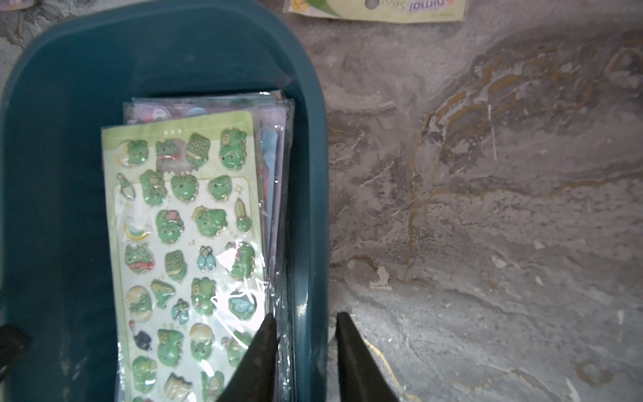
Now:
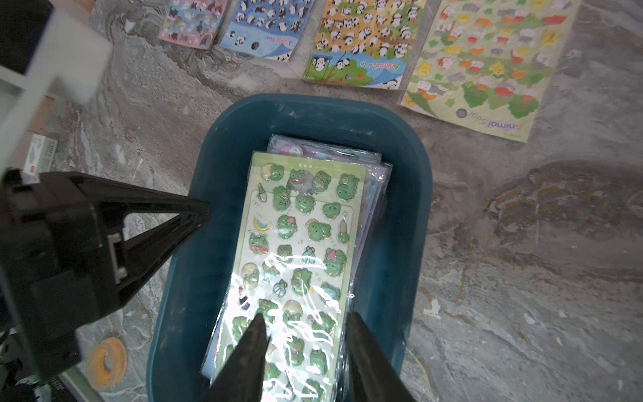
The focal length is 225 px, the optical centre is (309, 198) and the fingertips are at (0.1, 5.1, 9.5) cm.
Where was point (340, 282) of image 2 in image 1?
[252, 285]
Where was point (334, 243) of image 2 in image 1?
[234, 234]
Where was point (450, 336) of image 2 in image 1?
[407, 308]
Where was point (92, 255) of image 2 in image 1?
out of view
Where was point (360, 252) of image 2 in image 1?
[274, 235]
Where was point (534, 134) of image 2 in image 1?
[472, 5]
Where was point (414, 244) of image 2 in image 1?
[310, 211]
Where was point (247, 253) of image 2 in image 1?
[127, 274]
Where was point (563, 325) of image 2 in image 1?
[542, 259]
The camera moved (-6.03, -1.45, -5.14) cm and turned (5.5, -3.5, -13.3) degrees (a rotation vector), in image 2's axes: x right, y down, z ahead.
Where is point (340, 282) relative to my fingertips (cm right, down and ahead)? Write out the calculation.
Same point in image 1: (252, 285)
Lens distortion: small
Corrected for the turn = (252, 285) rotated by (-5.5, 3.5, 13.3) degrees = (243, 294)
Parallax in x = 243 - 340 = -97 px
Pixels from centre = 243 - 309 = -66 px
Depth = (focal length * move right - pixels from centre * move ahead) / parallax = (225 * (-6.03) - (-66) * (-5.14)) / (-97) = (-1356.75 - 339.24) / (-97) = -1695.99 / (-97) = 17.5 cm
Right of the camera ≈ 2.4 cm
Down from the camera ≈ 6.1 cm
Offset = (right, down, depth) - fingertips = (2.4, 6.1, 17.5) - (0.1, 5.1, 9.5) = (2.3, 1.0, 8.0) cm
Between the fingers? no
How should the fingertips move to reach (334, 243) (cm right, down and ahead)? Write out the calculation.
Same point in image 1: (234, 234)
Lens distortion: small
Corrected for the turn = (234, 234) rotated by (-5.5, 3.5, 13.3) degrees = (239, 239)
Parallax in x = 239 - 334 = -95 px
Pixels from centre = 239 - 309 = -70 px
Depth = (focal length * move right - pixels from centre * move ahead) / parallax = (225 * (-6.03) - (-70) * (-5.14)) / (-95) = (-1356.75 - 359.8) / (-95) = -1716.55 / (-95) = 18.1 cm
Right of the camera ≈ 2.0 cm
Down from the camera ≈ 3.4 cm
Offset = (right, down, depth) - fingertips = (2.0, 3.4, 18.1) - (0.1, 5.1, 9.5) = (1.9, -1.7, 8.6) cm
Between the fingers? no
